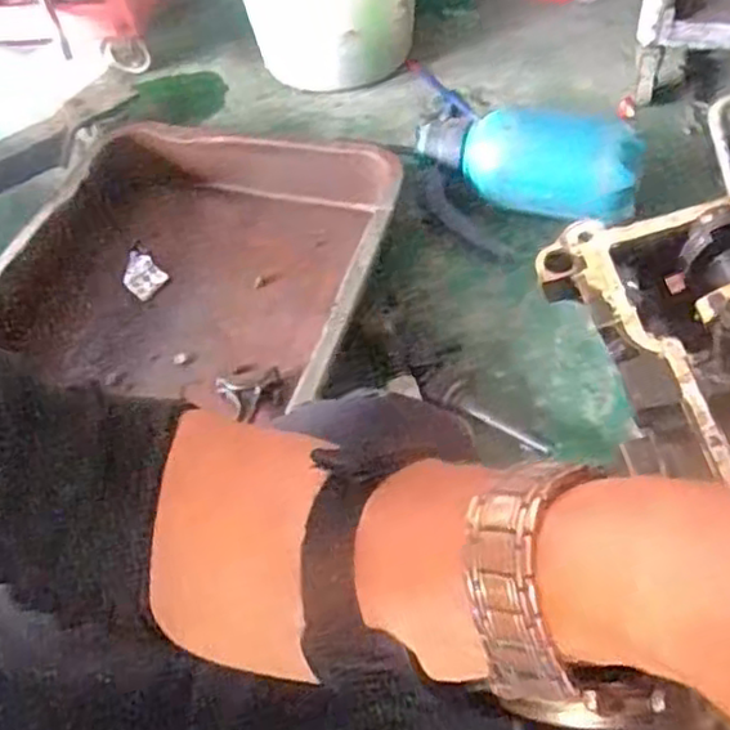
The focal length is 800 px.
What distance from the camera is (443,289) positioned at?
3.269 ft

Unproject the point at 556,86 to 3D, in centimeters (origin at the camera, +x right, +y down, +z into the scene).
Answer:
(29.6, -43.4, 118.4)

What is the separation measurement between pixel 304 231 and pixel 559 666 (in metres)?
0.910

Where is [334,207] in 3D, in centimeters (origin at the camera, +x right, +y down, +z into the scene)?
(-4.1, -21.9, 106.4)

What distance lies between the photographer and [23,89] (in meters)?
1.344

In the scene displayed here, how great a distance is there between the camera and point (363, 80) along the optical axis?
48.06 inches

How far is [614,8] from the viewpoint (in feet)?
4.285

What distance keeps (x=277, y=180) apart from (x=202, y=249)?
13.5 cm

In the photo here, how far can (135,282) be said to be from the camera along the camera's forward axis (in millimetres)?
1031

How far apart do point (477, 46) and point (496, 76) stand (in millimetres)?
93

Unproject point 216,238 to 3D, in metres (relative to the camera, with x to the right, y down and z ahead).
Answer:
(-0.197, -0.176, 1.061)

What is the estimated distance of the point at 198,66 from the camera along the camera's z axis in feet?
4.192

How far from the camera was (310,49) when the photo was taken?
3.856ft

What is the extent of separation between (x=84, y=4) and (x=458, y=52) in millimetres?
598

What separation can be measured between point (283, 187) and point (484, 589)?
93.6cm

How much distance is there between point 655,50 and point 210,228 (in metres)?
0.677

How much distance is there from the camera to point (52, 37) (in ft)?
4.149

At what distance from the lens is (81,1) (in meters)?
1.200
